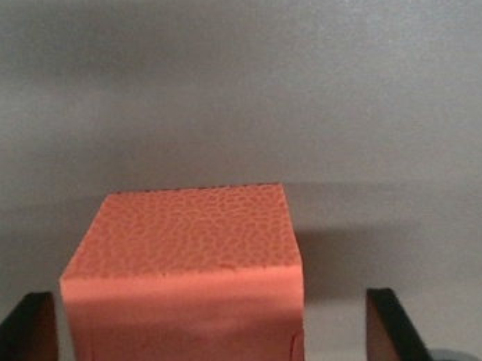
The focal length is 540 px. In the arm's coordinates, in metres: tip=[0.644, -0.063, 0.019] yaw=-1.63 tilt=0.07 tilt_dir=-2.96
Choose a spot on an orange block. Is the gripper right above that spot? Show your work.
Orange block: pixel (185, 308)
Spot straight below the gripper: (212, 304)
Offset right in the picture ≈ -0.005 m
Offset up in the picture ≈ 0.018 m
Picture right, in the arm's axes = (cos(yaw), sin(yaw)) = (cos(-1.63), sin(-1.63)) = (-0.059, -0.998)
Picture up, in the arm's axes = (-sin(yaw), cos(yaw)) = (0.998, -0.059)
Move = offset right × picture right + offset up × picture up = -0.005 × (-0.059, -0.998) + 0.018 × (0.998, -0.059) = (0.018, 0.004) m
Target = tip + move = (0.644, -0.063) + (0.018, 0.004) = (0.662, -0.059) m
Distance to move = √(0.018² + 0.004²) = 0.018 m
Lined up (within 0.02 m)? 0.018 < 0.02, so yes
